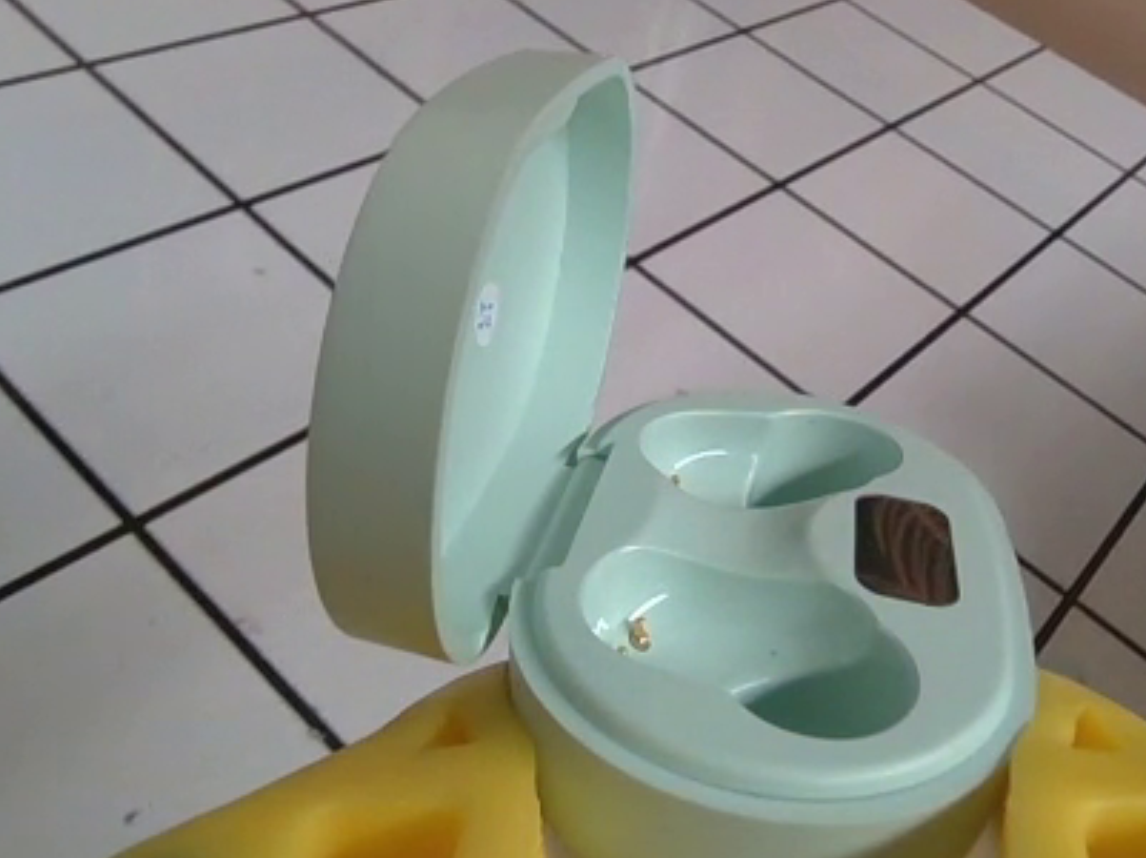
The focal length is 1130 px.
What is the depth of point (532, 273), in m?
0.109
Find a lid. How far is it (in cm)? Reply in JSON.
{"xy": [478, 281], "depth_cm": 7.6}
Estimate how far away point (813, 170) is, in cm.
52.4
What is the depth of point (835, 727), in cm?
8.4
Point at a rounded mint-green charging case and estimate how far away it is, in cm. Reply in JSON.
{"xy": [753, 590], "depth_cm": 8.9}
